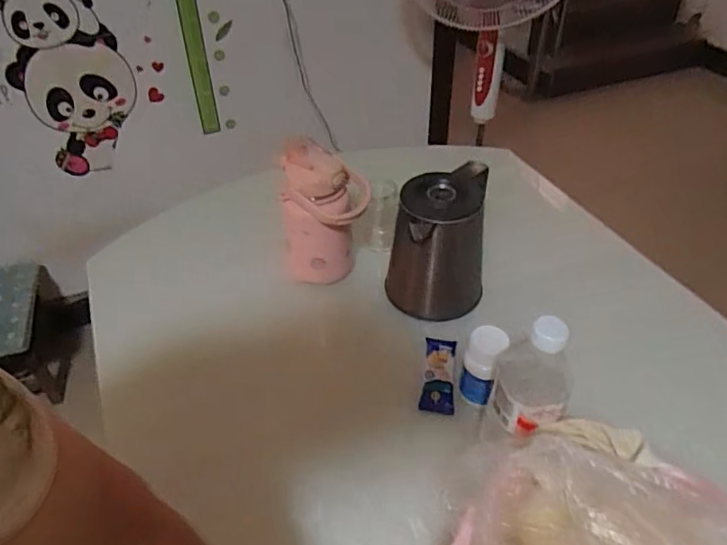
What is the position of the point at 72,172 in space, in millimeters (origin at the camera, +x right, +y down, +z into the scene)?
(-814, -279, 1542)

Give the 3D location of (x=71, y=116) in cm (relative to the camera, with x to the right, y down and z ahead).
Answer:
(-77.1, -41.2, 145.3)

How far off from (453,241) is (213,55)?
1.13 meters

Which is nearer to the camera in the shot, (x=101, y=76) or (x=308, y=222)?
(x=308, y=222)

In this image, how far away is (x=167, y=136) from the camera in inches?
62.41

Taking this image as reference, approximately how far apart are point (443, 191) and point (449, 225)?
64 millimetres

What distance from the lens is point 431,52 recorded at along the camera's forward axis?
5.154ft

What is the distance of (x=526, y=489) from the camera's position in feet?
1.65

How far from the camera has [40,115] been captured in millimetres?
1420

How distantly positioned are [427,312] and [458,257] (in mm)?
103

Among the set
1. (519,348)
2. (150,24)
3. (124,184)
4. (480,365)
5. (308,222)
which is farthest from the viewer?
(124,184)

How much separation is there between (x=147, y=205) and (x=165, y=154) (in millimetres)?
164

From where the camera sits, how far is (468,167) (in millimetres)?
841

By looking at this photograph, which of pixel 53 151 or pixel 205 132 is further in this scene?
pixel 205 132

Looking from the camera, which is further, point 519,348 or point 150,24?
point 150,24

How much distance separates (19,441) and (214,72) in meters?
1.52

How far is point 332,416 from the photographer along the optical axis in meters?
0.94

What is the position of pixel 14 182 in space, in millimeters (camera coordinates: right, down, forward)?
(-960, -247, 1505)

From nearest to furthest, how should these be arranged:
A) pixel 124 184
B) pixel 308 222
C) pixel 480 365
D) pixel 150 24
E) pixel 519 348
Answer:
1. pixel 519 348
2. pixel 480 365
3. pixel 308 222
4. pixel 150 24
5. pixel 124 184

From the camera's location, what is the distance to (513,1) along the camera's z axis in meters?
1.33

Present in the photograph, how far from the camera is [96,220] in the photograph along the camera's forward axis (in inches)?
64.30

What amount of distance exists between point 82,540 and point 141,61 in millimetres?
1376

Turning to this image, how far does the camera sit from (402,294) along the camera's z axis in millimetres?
838
